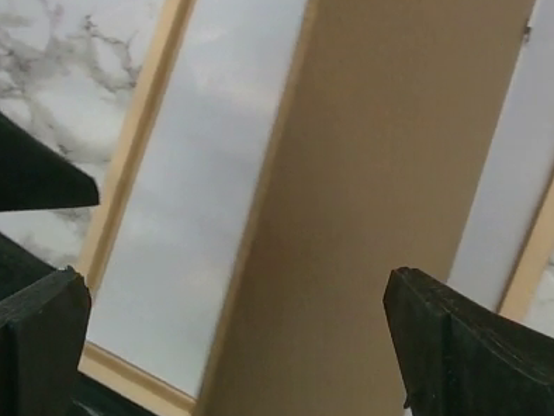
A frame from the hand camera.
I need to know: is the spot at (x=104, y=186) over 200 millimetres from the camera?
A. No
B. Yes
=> B
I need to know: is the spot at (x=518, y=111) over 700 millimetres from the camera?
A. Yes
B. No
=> B
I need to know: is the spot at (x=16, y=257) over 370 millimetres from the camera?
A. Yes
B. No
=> B
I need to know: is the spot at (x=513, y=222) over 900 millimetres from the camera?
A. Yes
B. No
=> B
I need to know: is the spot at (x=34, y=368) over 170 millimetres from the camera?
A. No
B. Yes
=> A
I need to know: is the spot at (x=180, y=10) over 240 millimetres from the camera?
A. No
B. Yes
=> B
